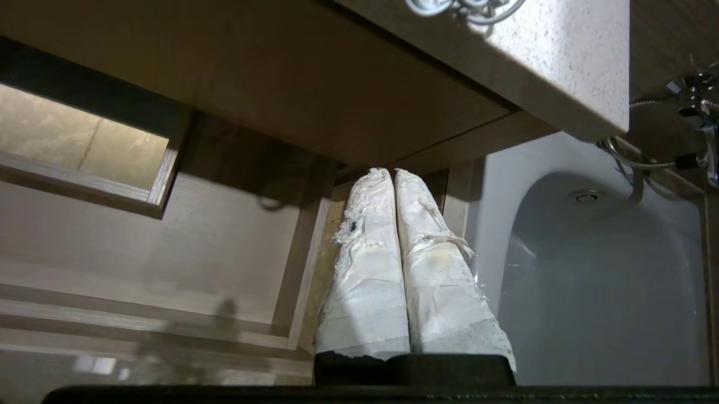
From the camera's point of view, which is nearer: the surface at x=613, y=97 or the surface at x=442, y=177?
The surface at x=613, y=97 is closest.
Is it more than 31cm from the camera to the surface at x=288, y=263?
Yes
From the camera, how far is the surface at x=258, y=46? Round it.
It's about 34cm away.
